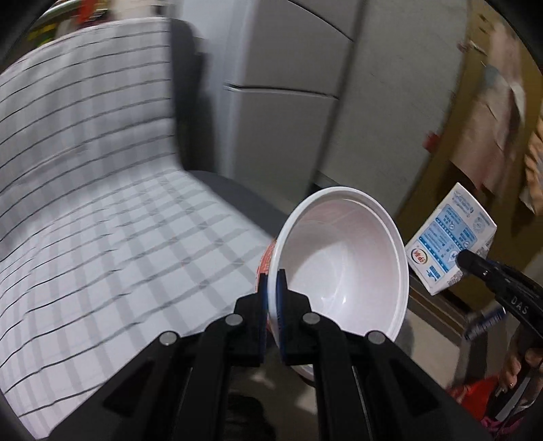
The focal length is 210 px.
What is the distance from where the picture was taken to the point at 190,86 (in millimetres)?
323

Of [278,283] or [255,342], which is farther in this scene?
[278,283]

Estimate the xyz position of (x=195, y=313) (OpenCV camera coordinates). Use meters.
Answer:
(-0.072, 0.081, 0.180)

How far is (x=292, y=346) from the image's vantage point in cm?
6.8

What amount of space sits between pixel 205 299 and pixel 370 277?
0.534 feet

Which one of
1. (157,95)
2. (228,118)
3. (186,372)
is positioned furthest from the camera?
(228,118)

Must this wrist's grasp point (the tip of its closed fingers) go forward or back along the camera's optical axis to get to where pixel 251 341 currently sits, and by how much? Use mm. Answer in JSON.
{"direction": "back", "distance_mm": 61}

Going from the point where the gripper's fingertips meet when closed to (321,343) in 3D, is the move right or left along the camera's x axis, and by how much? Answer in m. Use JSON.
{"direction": "right", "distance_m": 0.018}

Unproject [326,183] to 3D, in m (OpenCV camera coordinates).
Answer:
(0.284, -0.233, 1.015)

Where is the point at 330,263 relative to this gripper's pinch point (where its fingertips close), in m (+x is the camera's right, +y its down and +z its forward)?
(0.054, -0.004, 0.051)

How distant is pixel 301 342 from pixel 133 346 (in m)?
0.17

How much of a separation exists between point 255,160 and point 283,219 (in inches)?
13.19

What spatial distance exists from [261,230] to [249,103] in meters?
0.34

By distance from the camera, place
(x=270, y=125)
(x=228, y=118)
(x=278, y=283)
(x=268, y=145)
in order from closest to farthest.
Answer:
(x=278, y=283) < (x=228, y=118) < (x=270, y=125) < (x=268, y=145)

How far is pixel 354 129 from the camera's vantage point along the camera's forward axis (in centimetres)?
78.7

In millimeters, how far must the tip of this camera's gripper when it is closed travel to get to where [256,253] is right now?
117

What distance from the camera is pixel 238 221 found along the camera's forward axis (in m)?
0.28

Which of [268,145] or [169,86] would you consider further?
[268,145]

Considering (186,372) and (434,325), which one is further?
(434,325)

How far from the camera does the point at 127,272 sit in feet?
0.64

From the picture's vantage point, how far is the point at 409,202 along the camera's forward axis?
2.340 feet

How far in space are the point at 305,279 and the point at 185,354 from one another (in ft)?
0.41

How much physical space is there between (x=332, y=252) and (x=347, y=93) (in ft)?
2.80

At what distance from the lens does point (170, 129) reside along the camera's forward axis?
1.120ft

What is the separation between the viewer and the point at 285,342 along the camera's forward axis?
0.07 metres

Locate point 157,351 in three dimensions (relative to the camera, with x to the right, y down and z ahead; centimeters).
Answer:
(-3.9, 4.3, 5.6)

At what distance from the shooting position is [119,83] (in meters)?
0.22
